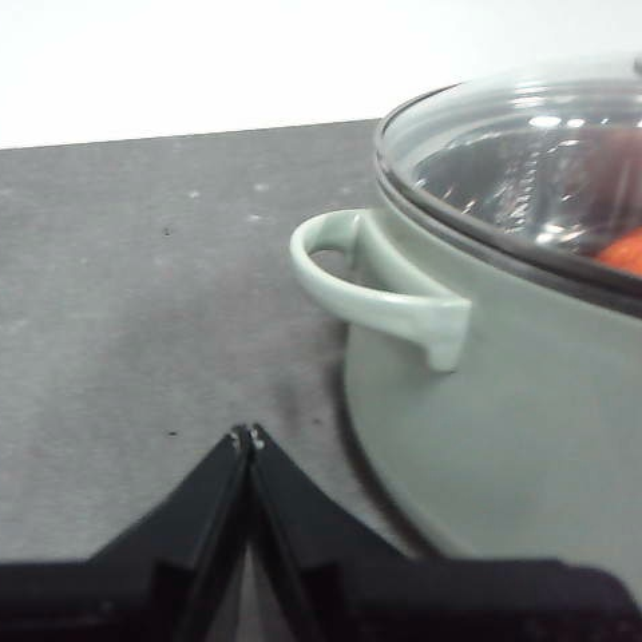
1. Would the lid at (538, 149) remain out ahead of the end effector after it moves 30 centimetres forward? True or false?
False
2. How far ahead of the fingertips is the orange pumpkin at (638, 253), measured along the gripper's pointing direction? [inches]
4.2 inches or so.
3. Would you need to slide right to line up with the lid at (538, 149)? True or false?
True
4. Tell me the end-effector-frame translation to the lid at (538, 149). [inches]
The gripper should go 5.6 inches to the right, 1.8 inches up and 7.5 inches forward.
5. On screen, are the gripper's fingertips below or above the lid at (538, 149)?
In the image, the gripper's fingertips are below the lid at (538, 149).
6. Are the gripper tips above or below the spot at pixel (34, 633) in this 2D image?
The gripper tips appear above the spot at pixel (34, 633) in the 2D image.
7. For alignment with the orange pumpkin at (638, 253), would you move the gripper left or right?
The orange pumpkin at (638, 253)? right.
